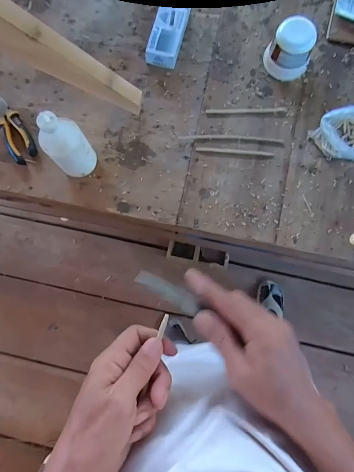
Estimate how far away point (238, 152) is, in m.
0.631
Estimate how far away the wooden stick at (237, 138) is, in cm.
63.5
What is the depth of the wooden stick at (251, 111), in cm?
64.8
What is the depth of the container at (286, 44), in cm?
61.7
